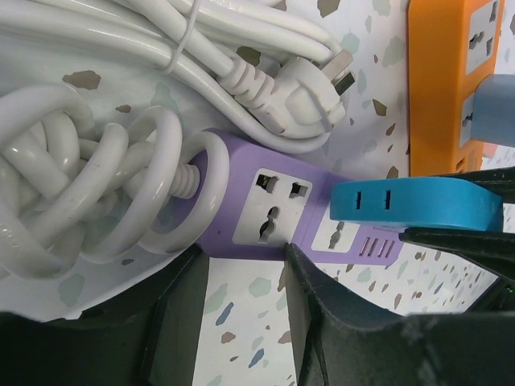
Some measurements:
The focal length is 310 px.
Name the side of the blue plug at pixel x=419, y=201 where the white plug at pixel x=298, y=104 is, right or left.
left

If a rail moved the gripper sideways until it reached the blue plug at pixel x=419, y=201, would it carry the gripper right or left in the camera image?
right

Which gripper side, right or left, should face the orange power strip at pixel x=453, y=34 for a sideways push, as the camera sees it?
right

Dragging both straight at the camera, does the purple power strip at pixel x=376, y=247 reach it after the blue plug at pixel x=419, y=201?
yes

Moving straight at a fixed speed, which of the blue plug at pixel x=419, y=201 or the purple power strip at pixel x=376, y=247 would take the camera fewer seconds to touch?
the blue plug

In pixel coordinates where y counts downward from the top row, which of the white plug at pixel x=298, y=104 or the orange power strip at pixel x=453, y=34 has the larger y value?
the white plug

